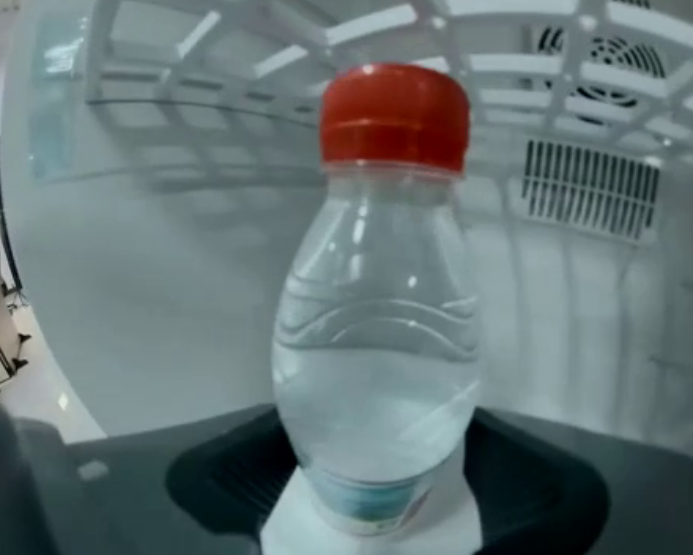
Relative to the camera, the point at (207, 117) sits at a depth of 9.8 centimetres.
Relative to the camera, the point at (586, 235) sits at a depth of 10.4 centimetres.
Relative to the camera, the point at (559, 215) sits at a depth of 11.3 centimetres.
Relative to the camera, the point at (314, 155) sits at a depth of 15.6 centimetres.
